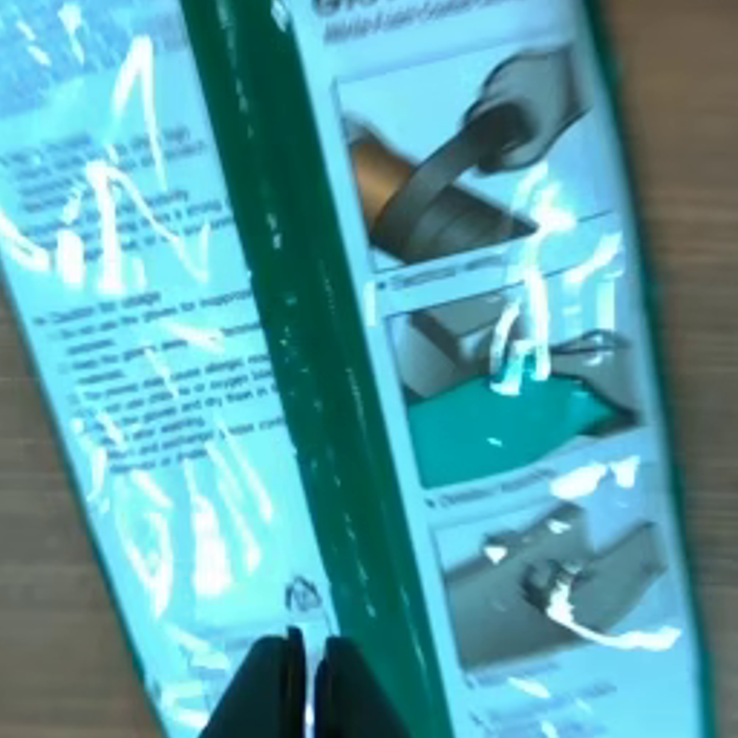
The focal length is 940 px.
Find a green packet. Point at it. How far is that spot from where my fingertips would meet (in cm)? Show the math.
Where the fingertips would meet: pixel (306, 680), depth ≈ 9.5 cm
Green packet: pixel (263, 41), depth ≈ 19.7 cm
Ahead = object depth - fingertip depth = 19.7 - 9.5 = 10.2 cm
Right of the fingertips ≈ -0.9 cm
Down from the fingertips ≈ -9.7 cm
Total distance = √(ahead² + right² + down²) = √(10.2² + (-0.9)² + (-9.7)²) = 14.1 cm
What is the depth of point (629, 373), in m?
0.217
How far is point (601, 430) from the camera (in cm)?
22.0
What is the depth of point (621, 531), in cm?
22.6
